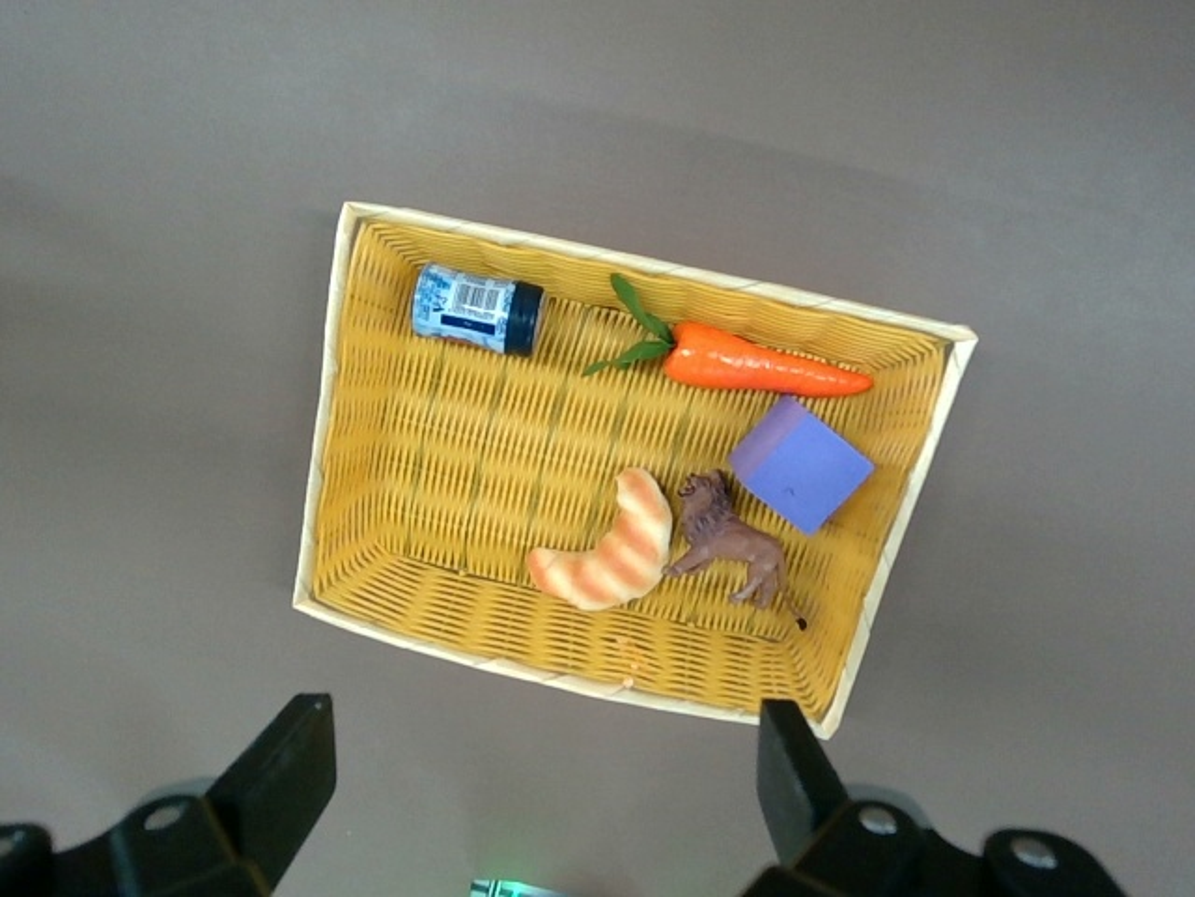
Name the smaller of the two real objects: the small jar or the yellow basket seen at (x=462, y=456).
small jar
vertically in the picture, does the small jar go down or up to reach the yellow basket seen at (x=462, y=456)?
down
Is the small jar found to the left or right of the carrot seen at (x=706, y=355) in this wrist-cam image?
left
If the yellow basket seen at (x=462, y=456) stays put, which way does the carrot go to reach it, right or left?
left
